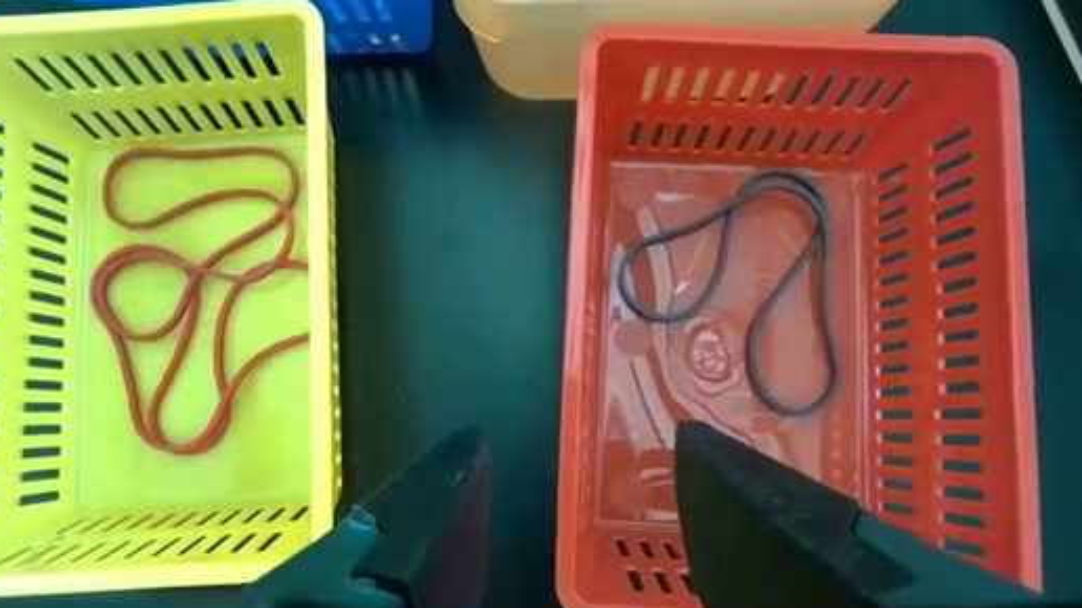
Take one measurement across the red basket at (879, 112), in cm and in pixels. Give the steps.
Physical size ≈ 11.4 cm
Edge pixels: (567, 327), (1028, 327)
Size in the image = 1028 - 567 = 461 px
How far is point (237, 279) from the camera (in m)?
0.23
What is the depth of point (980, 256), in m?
0.18
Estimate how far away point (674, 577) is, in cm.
18.2
